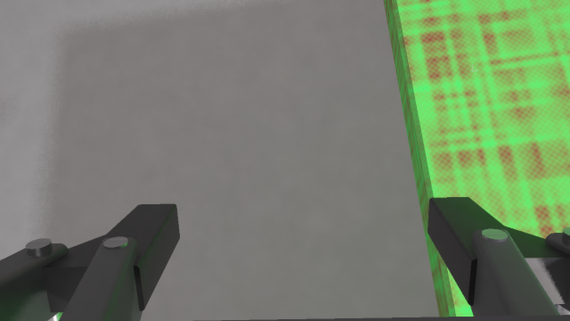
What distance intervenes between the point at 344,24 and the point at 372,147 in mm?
338

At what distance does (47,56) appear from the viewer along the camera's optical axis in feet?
4.412

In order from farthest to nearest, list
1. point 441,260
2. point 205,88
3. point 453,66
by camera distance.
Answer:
1. point 205,88
2. point 453,66
3. point 441,260

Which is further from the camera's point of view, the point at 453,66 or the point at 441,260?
the point at 453,66

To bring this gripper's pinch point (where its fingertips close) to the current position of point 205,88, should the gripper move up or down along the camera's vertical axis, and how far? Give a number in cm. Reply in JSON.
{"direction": "up", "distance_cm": 19.3}

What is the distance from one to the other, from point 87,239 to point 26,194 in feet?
0.689

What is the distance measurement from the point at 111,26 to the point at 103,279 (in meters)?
1.394

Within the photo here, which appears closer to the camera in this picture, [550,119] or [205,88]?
[550,119]

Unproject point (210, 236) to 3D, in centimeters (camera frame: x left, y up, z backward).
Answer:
(16.5, -16.9, -110.5)

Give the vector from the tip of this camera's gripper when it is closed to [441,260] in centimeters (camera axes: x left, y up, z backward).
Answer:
(-5.7, -2.5, -7.2)

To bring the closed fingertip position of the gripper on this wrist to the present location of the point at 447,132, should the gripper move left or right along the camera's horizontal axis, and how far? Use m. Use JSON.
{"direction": "right", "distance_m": 0.065}

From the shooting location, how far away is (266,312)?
3.384ft

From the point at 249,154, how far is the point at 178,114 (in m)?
0.216

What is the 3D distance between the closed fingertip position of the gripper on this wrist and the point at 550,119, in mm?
139

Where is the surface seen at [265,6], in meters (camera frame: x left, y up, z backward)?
(0.050, 0.401, -1.297)

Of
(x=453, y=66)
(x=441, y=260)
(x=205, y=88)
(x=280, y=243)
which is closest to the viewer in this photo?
(x=441, y=260)

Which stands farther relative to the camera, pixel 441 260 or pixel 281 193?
pixel 281 193

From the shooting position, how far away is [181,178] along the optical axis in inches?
45.81

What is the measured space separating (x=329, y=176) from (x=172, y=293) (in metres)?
0.426

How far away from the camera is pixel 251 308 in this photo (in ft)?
3.406

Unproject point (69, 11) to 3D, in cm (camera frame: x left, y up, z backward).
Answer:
(60.4, 41.7, -138.9)

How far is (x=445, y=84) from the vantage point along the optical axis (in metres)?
0.219

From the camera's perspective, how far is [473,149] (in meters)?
0.207

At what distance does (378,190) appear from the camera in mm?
1086

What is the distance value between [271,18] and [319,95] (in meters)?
0.261

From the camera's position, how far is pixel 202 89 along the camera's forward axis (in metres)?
1.239

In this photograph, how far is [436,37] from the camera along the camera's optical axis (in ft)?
0.746
